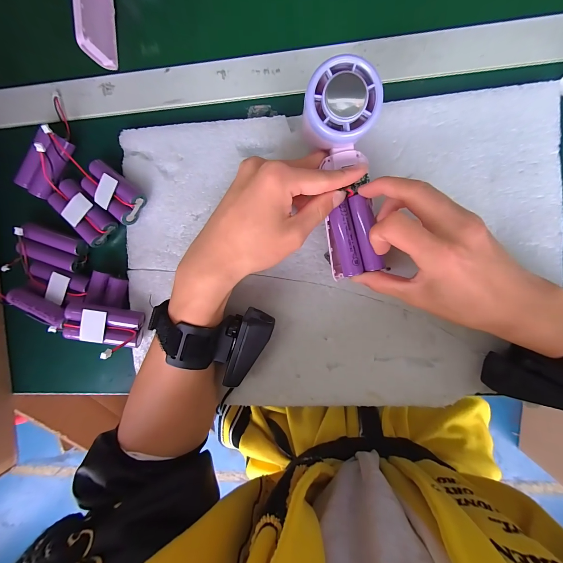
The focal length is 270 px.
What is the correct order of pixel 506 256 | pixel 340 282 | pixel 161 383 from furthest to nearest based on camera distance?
pixel 340 282, pixel 161 383, pixel 506 256

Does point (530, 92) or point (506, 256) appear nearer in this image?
point (506, 256)

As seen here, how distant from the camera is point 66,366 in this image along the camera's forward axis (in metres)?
0.30

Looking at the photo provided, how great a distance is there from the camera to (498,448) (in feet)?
3.16

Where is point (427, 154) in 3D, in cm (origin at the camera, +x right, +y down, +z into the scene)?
(13.2, -11.5, 24.3)

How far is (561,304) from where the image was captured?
184 millimetres

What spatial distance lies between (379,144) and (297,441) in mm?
378

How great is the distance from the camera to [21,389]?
30.6cm

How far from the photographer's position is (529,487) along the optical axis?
94.5cm

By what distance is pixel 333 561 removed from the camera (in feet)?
0.63

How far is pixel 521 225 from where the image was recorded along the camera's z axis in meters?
0.23

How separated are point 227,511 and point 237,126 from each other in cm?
34.2

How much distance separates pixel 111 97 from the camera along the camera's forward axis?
284 millimetres

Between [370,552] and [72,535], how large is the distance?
20.1 cm

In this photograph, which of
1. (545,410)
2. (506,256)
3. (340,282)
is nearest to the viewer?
(506,256)

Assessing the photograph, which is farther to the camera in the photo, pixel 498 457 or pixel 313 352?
pixel 498 457

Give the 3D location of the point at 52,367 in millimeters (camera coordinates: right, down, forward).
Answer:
(-258, 97, 301)

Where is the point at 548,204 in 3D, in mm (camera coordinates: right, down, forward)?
(229, -66, 229)

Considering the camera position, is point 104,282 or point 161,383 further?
point 104,282

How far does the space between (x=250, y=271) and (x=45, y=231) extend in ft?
0.83

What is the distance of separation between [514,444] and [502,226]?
1113 mm

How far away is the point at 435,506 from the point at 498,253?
19.0 cm

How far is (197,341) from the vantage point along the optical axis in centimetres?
20.5
